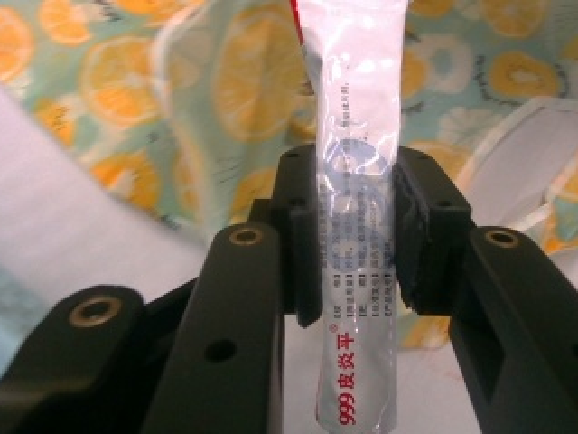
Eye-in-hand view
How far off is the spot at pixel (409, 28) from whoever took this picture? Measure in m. 0.254m
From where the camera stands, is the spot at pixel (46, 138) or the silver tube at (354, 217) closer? the silver tube at (354, 217)
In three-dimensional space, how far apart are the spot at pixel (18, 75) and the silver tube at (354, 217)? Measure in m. 0.211m
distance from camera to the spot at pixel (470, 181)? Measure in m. 0.225m
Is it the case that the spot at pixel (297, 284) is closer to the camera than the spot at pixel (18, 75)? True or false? true
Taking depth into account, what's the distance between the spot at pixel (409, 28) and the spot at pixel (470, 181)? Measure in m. 0.113m
